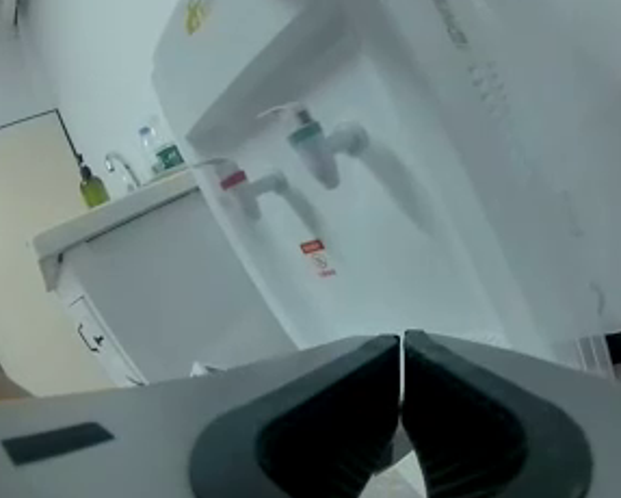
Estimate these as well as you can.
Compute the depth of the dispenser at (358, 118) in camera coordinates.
I'd estimate 23.1 centimetres.
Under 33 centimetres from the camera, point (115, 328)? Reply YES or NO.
NO
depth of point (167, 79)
Point (167, 79) sits about 31.8 centimetres away.
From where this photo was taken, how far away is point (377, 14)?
15.1 centimetres, roughly.
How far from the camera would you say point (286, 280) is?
Depth: 38.6 centimetres.
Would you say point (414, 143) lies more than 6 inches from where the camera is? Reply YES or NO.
YES
